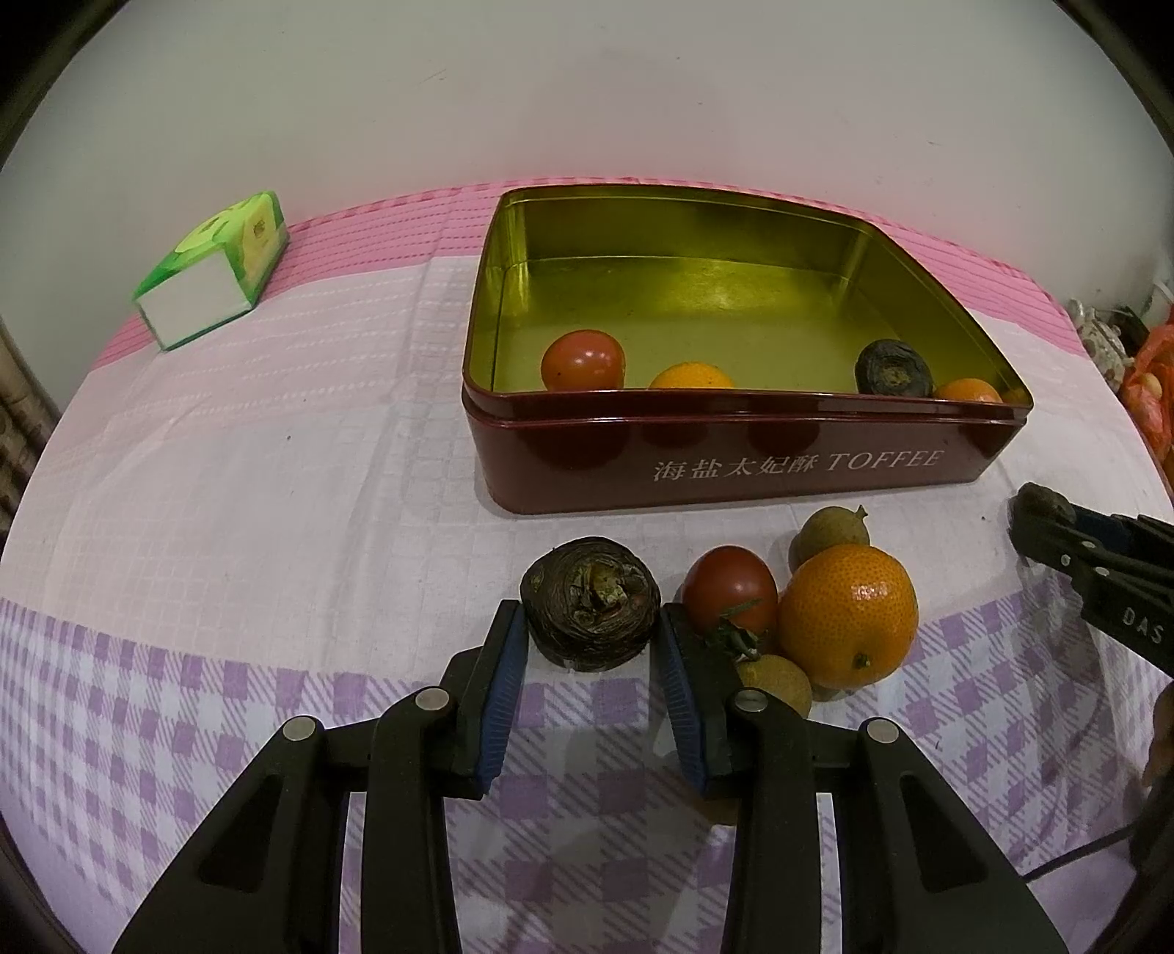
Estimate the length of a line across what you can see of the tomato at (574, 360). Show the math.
Actual size: about 3.0 cm
Edges: (542, 361), (624, 359)
Size in the image = sqrt((624 - 542)^2 + (361 - 359)^2) = 82 px
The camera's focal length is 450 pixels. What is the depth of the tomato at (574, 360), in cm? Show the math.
Distance = focal length * actual size / size in the image = 450 * 3.0 / 82 = 16.5 cm
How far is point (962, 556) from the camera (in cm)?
13.6
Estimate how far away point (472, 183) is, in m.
0.332
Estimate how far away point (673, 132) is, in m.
0.301
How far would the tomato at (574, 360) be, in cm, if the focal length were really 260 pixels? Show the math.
Distance = focal length * actual size / size in the image = 260 * 3.0 / 82 = 9.5 cm
